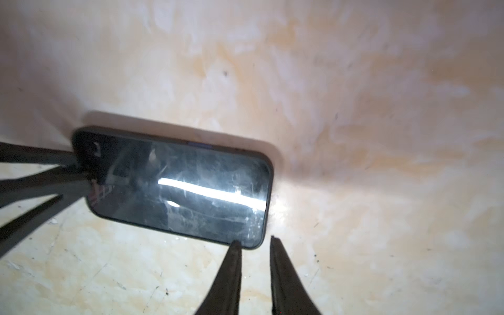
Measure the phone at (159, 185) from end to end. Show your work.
Real span: about 14.2 cm
Edges: (91, 174), (269, 203)
Apparent span = sqrt((269 - 91)^2 + (203 - 174)^2) = 180 px
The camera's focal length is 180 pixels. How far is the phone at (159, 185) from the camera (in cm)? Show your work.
Distance = focal length * real span / apparent span = 180 * 14.2 / 180 = 14.2 cm
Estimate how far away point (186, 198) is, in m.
0.134
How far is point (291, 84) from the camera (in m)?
0.104
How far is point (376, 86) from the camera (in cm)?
9.8
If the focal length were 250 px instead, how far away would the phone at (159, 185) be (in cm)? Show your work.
Distance = focal length * real span / apparent span = 250 * 14.2 / 180 = 19.7 cm
